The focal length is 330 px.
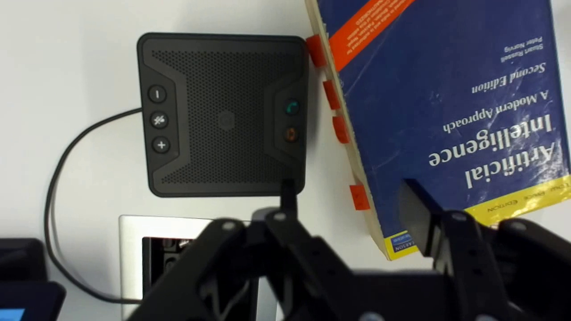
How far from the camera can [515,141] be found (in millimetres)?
287

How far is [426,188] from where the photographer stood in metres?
0.294

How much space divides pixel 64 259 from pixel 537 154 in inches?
18.16

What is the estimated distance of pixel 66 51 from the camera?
11.11 inches

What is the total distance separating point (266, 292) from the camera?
0.374 metres

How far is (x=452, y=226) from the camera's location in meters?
0.116

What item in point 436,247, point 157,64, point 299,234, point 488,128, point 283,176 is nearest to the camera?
point 299,234

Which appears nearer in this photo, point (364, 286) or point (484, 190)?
point (364, 286)

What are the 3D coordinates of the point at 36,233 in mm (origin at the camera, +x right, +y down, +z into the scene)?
(-246, 70, 321)

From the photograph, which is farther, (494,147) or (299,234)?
(494,147)

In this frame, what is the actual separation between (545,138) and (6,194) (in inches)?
19.48

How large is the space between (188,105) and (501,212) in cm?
29.1

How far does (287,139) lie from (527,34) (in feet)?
0.709

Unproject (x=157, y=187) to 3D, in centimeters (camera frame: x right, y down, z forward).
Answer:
(-9.8, 1.9, 24.6)

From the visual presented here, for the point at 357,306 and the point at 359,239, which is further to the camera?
the point at 359,239

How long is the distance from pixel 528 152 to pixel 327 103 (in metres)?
0.182

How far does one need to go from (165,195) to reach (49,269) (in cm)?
18.9

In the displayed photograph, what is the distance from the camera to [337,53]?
10.09 inches

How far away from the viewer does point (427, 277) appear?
0.094 metres

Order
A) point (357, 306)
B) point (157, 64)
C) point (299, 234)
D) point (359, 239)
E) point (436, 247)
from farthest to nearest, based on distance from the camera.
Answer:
point (359, 239)
point (157, 64)
point (436, 247)
point (299, 234)
point (357, 306)

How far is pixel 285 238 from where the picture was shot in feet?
0.352

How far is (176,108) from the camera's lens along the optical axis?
0.766 ft

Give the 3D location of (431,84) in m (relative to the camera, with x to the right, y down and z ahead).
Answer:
(0.118, -0.064, 0.270)
